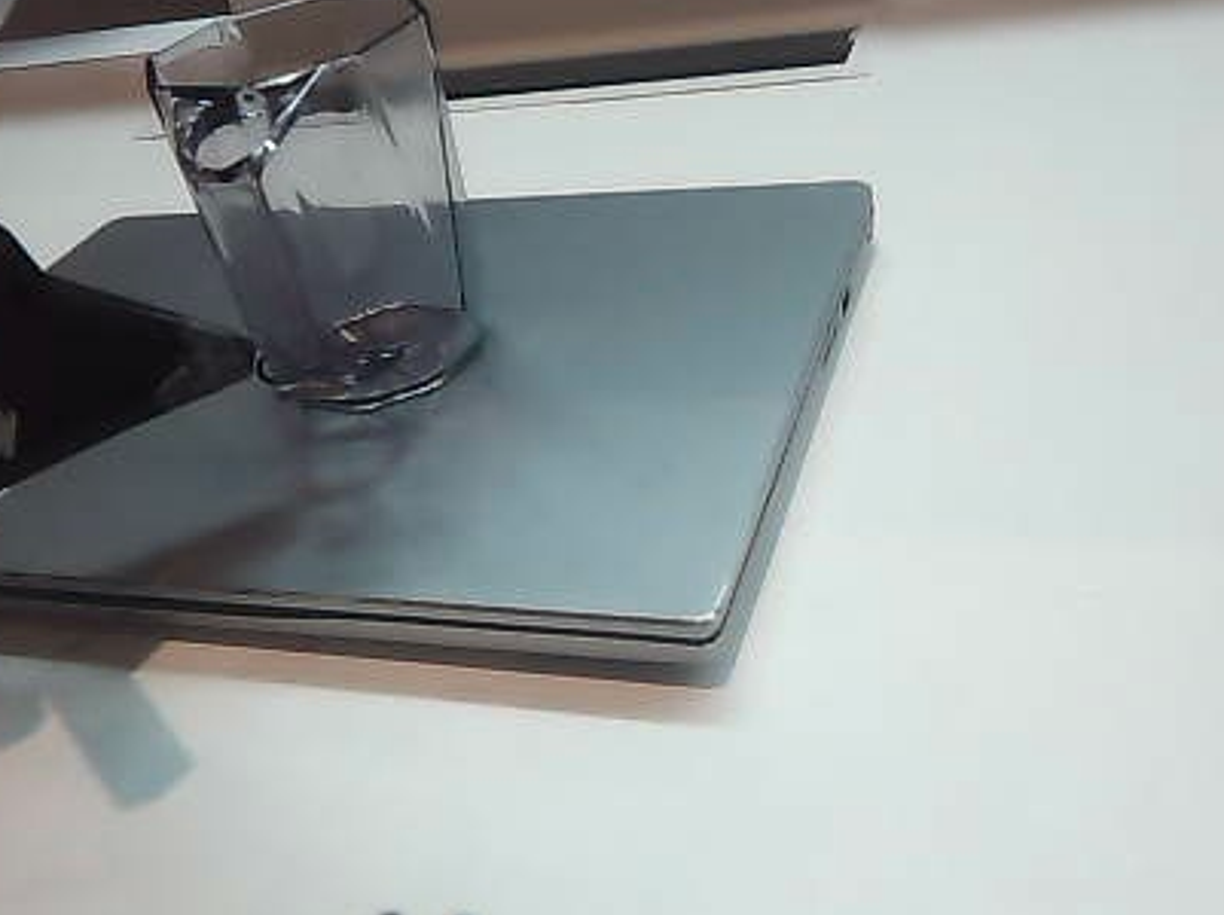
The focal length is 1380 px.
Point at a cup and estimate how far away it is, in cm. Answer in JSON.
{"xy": [306, 126], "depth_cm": 35.1}
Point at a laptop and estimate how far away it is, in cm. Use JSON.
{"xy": [578, 501], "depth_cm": 35.1}
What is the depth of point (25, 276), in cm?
31.2
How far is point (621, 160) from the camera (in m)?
0.589
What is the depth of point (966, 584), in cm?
32.4
